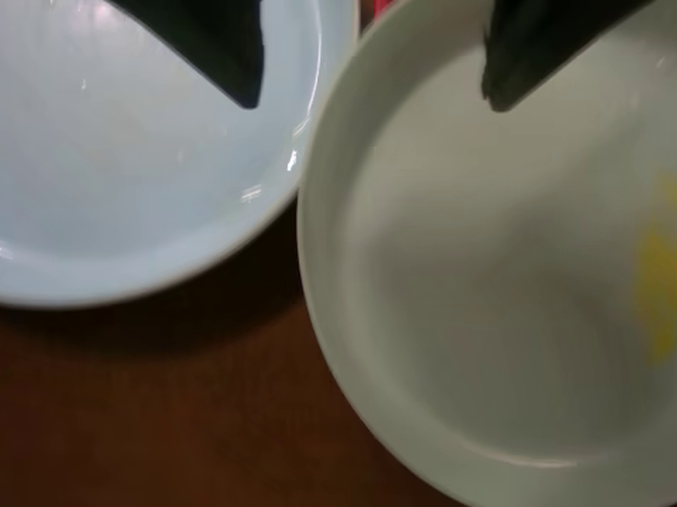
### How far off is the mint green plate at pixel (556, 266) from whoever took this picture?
6.4 inches

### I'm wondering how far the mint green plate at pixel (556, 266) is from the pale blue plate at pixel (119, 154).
6.6 inches

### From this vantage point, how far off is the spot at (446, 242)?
6.3 inches

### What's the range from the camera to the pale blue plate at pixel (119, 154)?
7.0 inches

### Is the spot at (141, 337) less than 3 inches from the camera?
no

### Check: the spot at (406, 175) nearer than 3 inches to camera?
no

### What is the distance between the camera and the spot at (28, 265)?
6.8 inches

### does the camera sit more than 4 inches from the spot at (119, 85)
yes

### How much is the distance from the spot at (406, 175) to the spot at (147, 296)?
4.2 inches

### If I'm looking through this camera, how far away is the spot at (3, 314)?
7.1 inches

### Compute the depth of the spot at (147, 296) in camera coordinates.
7.1 inches

